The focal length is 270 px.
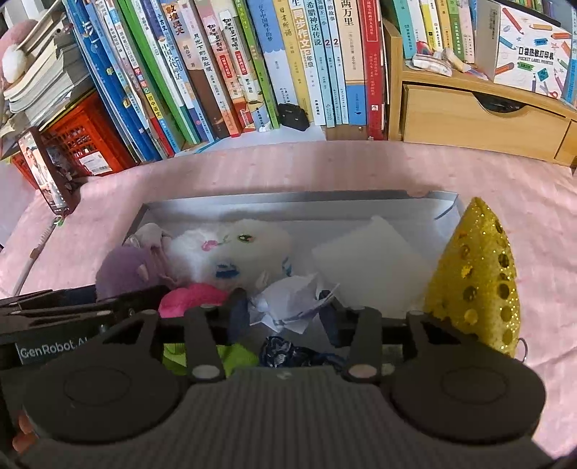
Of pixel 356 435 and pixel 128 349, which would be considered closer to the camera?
pixel 356 435

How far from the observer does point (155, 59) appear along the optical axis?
0.248 m

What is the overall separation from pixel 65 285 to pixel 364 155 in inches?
15.38

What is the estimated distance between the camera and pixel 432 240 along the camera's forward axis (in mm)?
195

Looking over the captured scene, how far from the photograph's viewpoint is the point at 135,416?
3.7 centimetres

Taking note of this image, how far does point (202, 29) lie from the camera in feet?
0.740

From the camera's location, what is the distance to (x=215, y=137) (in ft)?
1.157

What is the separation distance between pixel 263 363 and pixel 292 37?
307mm

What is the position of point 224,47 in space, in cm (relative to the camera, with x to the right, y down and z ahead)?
(-7.0, -20.9, 25.0)

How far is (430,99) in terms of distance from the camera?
218 mm

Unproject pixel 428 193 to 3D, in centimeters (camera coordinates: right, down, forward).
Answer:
(11.6, -3.0, 19.5)

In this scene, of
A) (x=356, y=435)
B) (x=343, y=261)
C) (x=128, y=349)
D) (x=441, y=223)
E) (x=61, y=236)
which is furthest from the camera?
(x=61, y=236)

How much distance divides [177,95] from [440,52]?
1.046 ft

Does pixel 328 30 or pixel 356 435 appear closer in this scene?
pixel 356 435

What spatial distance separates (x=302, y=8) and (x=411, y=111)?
157mm

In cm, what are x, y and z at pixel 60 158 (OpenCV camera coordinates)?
(-36.6, -11.7, 30.9)

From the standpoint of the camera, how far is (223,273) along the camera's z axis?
0.157 metres

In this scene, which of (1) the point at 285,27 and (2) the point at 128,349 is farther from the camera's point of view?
(1) the point at 285,27

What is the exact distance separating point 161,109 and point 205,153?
0.088 meters

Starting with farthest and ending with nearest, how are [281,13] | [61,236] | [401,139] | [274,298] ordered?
1. [61,236]
2. [401,139]
3. [281,13]
4. [274,298]

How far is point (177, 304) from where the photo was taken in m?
0.124

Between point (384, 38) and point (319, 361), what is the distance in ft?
0.917

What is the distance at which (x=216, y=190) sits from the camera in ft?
0.939
